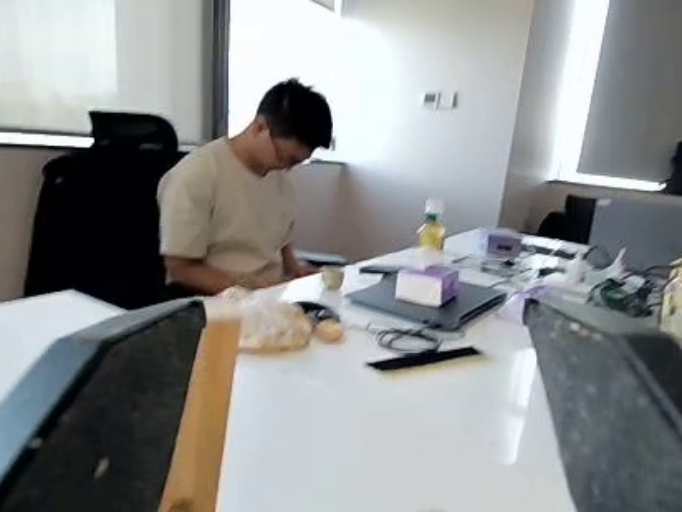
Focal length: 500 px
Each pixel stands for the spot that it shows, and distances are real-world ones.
Measured point to point, the point at (421, 415) and the point at (111, 428) are fifty-six centimetres apart.
The point at (146, 28) is at a depth of one hundred eighty-three centimetres.
Of the point at (111, 428) and the point at (257, 280), the camera is farther from the point at (257, 280).
